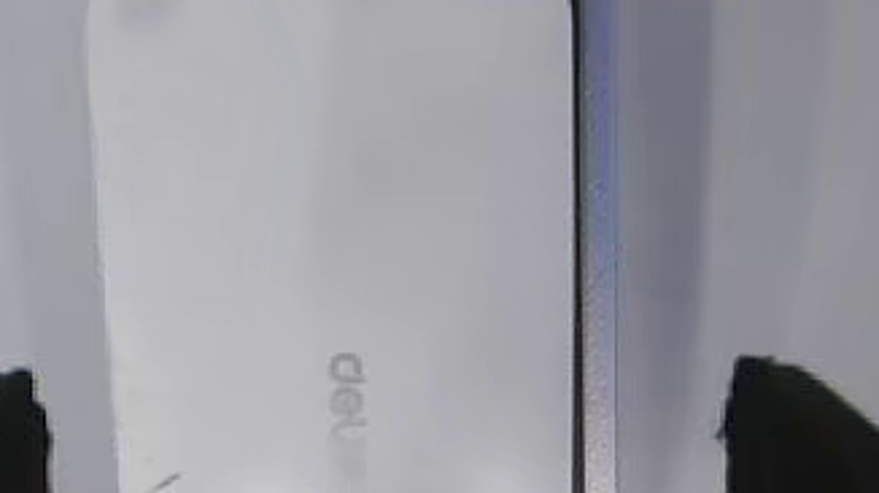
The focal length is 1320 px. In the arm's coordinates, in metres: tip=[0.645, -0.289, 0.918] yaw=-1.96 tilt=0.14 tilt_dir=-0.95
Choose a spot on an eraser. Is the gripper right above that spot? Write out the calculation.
Eraser: at (332, 354)
Where the gripper would land: (346, 249)
Offset right in the image ≈ -0.002 m
Offset up in the image ≈ -0.015 m
Image right, in the arm's axes = (cos(yaw), sin(yaw)) = (cos(-1.96), sin(-1.96)) = (-0.379, -0.925)
Image up, in the arm's axes = (-sin(yaw), cos(yaw)) = (0.925, -0.379)
Move = offset right × image right + offset up × image up = -0.002 × (-0.379, -0.925) + (-0.015) × (0.925, -0.379) = (-0.013, 0.008) m
New position = tip + move = (0.645, -0.289) + (-0.013, 0.008) = (0.632, -0.281) m
Length of the move = √((-0.013)² + 0.008²) = 0.015 m
Lined up (within 0.02 m)? 0.015 < 0.02, so yes
